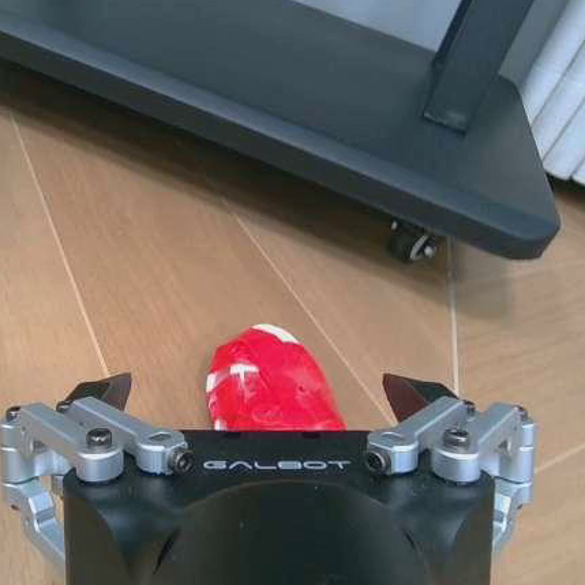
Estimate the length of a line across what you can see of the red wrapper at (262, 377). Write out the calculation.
Real size ~ 6.0 cm
Edge pixels: (207, 377), (325, 377)
Apparent size = 325 - 207 = 118 px
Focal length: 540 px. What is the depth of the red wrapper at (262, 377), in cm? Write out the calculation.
Depth = focal length * real size / apparent size = 540 * 6.0 / 118 = 27.5 cm
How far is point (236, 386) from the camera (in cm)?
25.6
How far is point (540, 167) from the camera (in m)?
0.426
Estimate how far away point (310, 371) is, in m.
0.271
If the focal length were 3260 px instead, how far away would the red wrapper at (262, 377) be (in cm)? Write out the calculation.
Depth = focal length * real size / apparent size = 3260 * 6.0 / 118 = 165.8 cm
